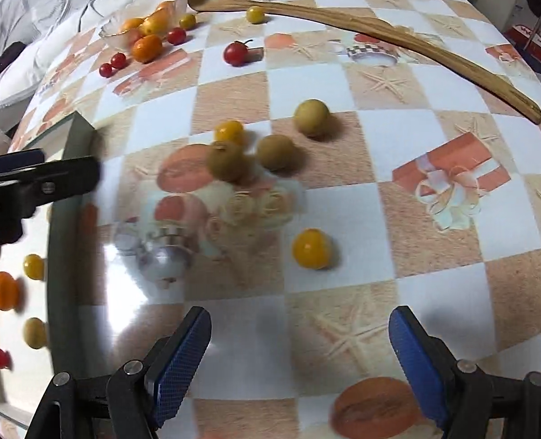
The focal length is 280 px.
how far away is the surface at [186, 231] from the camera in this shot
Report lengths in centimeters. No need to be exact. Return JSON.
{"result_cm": 18}

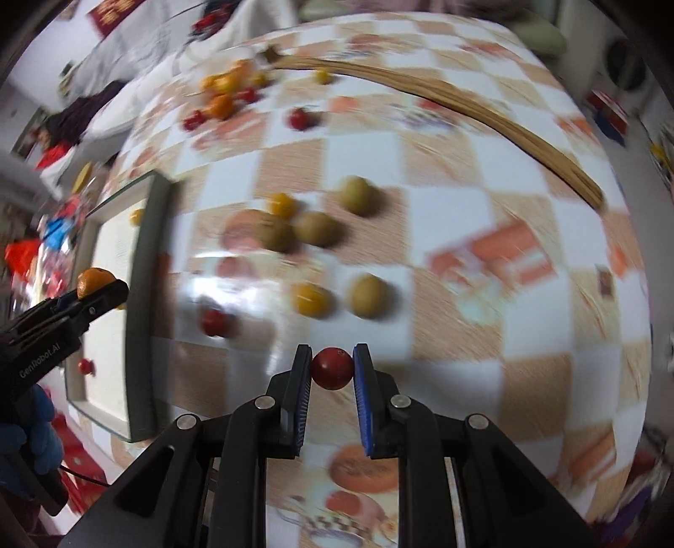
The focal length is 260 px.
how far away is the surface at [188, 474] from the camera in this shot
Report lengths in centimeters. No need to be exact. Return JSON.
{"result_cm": 4}

